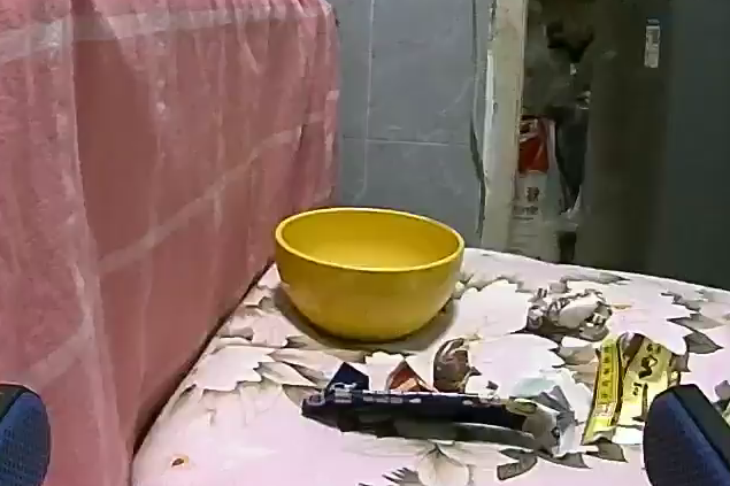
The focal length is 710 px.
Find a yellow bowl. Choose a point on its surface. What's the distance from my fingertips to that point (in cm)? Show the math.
Where the fingertips would meet: at (338, 374), depth: about 13.1 cm
Yellow bowl: at (370, 274), depth: about 45.0 cm
Forward = object depth - fingertip depth = 45.0 - 13.1 = 31.9 cm
Right of the fingertips: about 2.0 cm
Down from the fingertips: about 1.9 cm
Distance = sqrt(forward^2 + right^2 + down^2) = sqrt(31.9^2 + 2.0^2 + 1.9^2) = 32.0 cm
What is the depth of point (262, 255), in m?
0.579
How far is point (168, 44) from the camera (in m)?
0.326
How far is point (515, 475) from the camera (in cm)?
32.2
